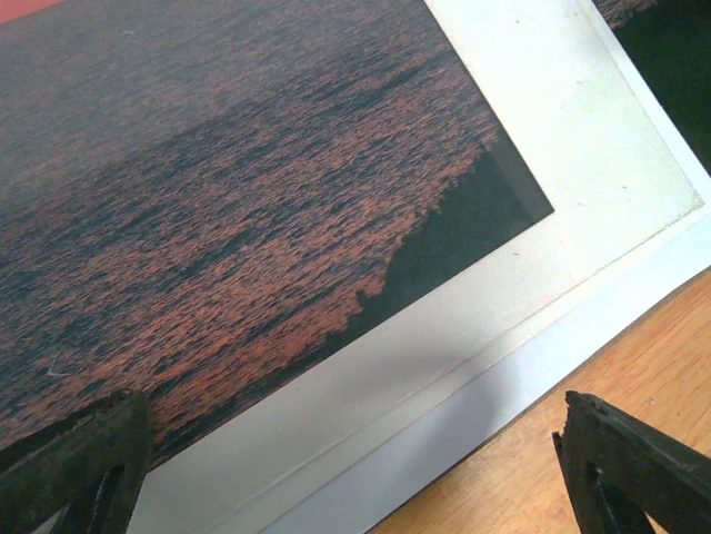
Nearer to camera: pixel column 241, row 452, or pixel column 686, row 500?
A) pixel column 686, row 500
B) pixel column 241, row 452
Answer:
A) pixel column 686, row 500
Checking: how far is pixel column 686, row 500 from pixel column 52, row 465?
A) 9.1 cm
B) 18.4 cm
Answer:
A) 9.1 cm
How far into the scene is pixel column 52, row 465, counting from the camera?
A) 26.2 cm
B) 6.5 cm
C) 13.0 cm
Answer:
B) 6.5 cm
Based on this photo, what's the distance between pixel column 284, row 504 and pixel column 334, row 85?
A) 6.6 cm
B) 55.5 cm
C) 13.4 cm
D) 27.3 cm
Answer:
C) 13.4 cm
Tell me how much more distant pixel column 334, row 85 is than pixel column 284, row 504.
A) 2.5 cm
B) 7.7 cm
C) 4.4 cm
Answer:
A) 2.5 cm
